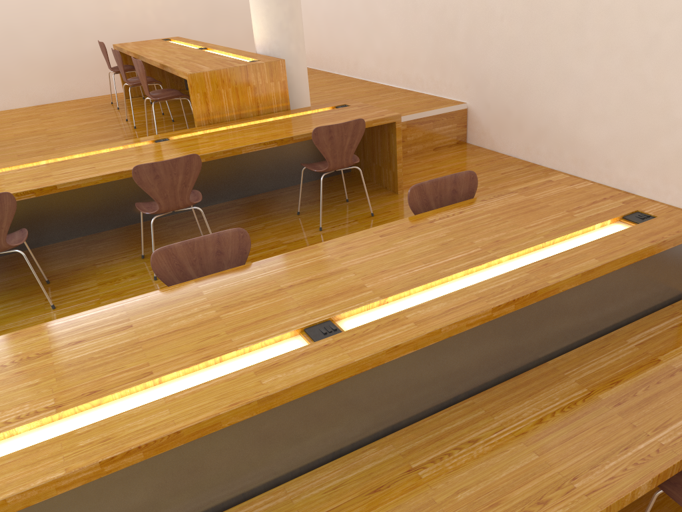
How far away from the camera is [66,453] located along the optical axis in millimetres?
1383

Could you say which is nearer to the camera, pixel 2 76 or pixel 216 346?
pixel 216 346

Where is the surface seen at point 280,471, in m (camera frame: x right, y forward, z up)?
(-0.17, 1.65, -0.60)

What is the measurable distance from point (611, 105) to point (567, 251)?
8.25 ft

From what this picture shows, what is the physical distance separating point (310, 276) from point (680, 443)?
1241 millimetres

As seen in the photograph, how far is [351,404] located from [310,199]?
299 cm

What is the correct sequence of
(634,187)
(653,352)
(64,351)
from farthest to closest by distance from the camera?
(634,187), (653,352), (64,351)

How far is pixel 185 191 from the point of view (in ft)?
11.2

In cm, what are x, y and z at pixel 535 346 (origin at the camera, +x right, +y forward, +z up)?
(66, 202, -31)

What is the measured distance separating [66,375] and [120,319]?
0.29 m

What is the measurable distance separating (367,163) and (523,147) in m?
1.35

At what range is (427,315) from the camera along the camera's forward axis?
181 cm

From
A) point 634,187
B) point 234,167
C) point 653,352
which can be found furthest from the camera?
point 234,167

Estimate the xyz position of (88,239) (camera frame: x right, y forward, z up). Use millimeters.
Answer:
(-1775, 4147, 119)

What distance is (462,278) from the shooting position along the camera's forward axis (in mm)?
2048

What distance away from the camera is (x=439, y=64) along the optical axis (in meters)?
5.68

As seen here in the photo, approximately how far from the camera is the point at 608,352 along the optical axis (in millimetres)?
2085

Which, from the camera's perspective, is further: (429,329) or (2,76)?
(2,76)

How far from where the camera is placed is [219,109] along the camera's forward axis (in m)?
4.40

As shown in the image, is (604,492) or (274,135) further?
(274,135)

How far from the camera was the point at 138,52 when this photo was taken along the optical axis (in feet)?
18.9

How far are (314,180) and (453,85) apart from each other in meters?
1.75

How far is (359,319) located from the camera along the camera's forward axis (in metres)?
1.86
